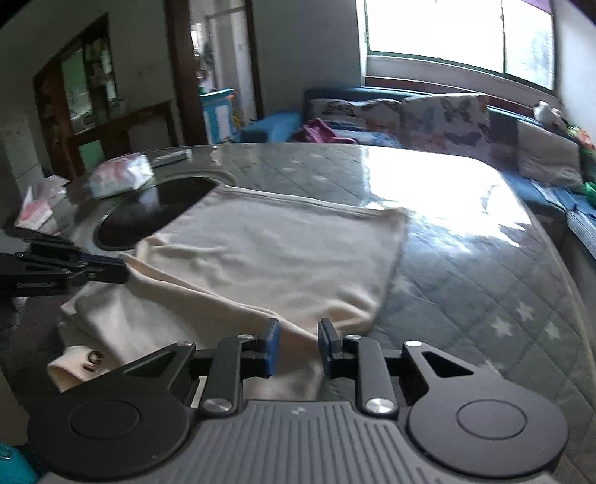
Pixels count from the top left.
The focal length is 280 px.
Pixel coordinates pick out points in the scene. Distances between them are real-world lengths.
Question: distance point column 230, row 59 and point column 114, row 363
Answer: The distance is about 455.2 cm.

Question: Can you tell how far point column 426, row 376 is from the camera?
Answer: I'd estimate 6.5 cm.

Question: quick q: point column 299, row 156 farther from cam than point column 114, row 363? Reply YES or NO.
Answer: YES

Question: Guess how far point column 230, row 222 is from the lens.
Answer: Depth: 33.3 cm.

